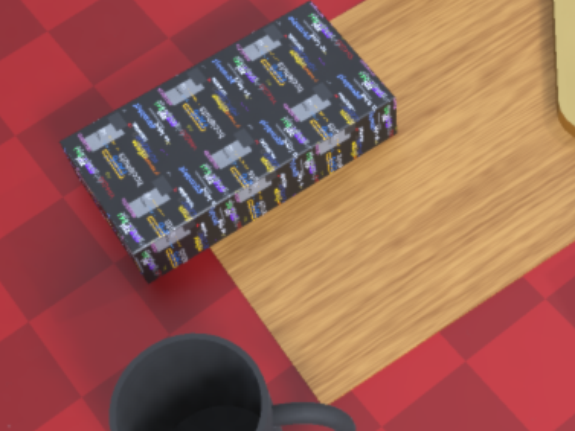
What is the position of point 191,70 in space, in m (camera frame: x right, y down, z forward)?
(-0.056, -0.085, 0.656)

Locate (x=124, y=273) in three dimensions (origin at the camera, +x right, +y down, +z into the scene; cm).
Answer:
(-9.3, 3.3, 64.0)

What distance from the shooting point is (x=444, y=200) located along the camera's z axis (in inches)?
25.18

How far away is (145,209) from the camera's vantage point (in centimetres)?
61.2

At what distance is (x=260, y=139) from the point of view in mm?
627

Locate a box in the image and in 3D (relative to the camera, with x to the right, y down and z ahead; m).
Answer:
[231, 139], at (-0.032, -0.043, 0.629)

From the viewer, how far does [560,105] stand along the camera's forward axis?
65.0 centimetres

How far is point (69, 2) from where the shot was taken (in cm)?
74.5

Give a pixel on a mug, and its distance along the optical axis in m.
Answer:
(206,427), 0.585 m

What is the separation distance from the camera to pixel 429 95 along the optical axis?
0.676 meters

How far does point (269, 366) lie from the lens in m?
0.602

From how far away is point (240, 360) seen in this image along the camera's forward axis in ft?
1.683
